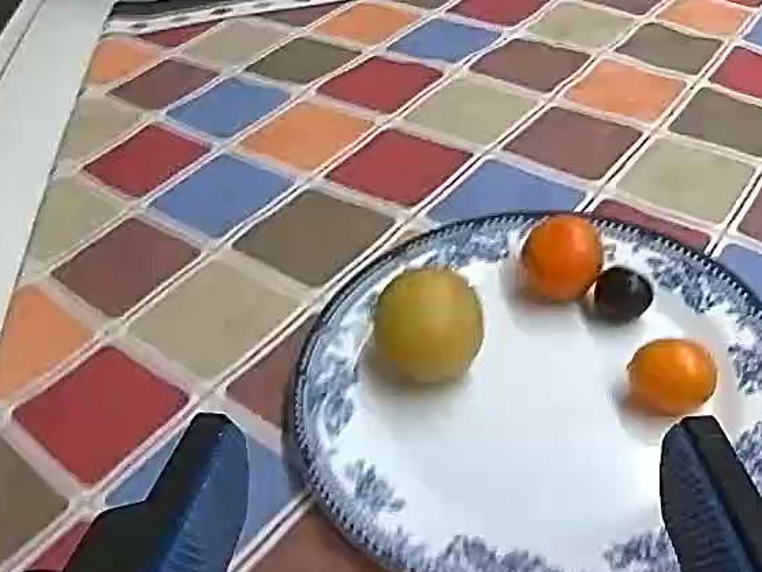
Prompt: I'd like to know the distance between the blue-and-white plate seen at (x=504, y=488) and the yellow fruit seen at (x=429, y=322). I need it in cm. Tell me briefly.
Response: Estimated: 7.3 centimeters.

Prompt: Judging by the image, how wide do you think the yellow fruit seen at (x=429, y=322) is? I need it in cm. Tell me briefly.
Response: Somewhere near 4.5 centimeters.

Prompt: Guess how far the blue-and-white plate seen at (x=504, y=488) is from the lens. I need it in cm. Tell me briefly.
Response: Maybe 31.5 centimeters.

